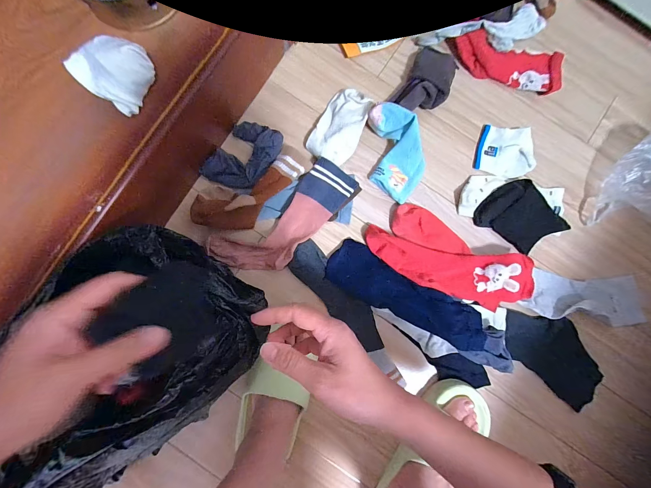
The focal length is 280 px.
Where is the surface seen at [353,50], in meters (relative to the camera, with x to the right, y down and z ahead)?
(0.053, -0.361, 0.518)

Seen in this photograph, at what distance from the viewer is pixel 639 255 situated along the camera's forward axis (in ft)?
1.668

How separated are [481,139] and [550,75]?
160mm

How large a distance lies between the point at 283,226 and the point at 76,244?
0.899ft

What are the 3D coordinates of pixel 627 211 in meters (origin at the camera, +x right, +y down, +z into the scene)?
(0.537, -0.058, 0.496)

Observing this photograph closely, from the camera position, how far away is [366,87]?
20.53 inches

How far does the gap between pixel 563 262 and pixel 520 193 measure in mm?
164

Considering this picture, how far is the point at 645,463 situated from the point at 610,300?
276 mm

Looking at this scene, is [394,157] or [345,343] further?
[394,157]

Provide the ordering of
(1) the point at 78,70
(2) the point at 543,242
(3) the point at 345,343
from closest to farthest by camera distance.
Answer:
(3) the point at 345,343
(1) the point at 78,70
(2) the point at 543,242

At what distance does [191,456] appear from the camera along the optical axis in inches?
17.79

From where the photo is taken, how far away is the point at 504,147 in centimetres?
50.5

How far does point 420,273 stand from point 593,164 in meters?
0.402

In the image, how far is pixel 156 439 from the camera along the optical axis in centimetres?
32.2

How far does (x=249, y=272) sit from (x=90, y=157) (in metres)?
0.262

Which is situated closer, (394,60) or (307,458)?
(307,458)

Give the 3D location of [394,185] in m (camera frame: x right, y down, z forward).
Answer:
(0.121, -0.103, 0.491)

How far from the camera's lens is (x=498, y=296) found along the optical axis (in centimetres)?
47.1

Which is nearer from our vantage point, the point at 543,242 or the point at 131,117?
the point at 131,117

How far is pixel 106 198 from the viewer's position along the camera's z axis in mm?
357

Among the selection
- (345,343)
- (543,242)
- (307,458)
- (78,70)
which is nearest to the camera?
(345,343)

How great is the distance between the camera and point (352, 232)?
499 mm

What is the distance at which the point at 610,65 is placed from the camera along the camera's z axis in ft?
1.791
